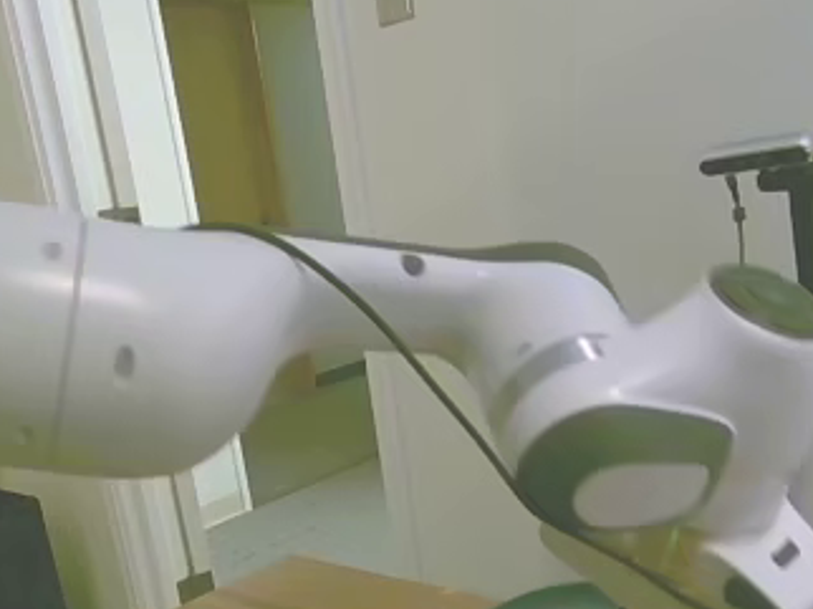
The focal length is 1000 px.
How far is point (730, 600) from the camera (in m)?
0.564
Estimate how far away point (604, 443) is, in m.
0.472
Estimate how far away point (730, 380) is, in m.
0.482
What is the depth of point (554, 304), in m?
0.531
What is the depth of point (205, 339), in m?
0.398
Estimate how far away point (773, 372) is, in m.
0.479
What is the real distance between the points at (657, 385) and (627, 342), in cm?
3.0
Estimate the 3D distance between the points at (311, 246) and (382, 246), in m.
0.049
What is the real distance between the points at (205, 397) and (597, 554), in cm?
34.0
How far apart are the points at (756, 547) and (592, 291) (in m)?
0.170
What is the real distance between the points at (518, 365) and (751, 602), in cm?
18.9
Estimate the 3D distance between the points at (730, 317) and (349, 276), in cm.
19.0
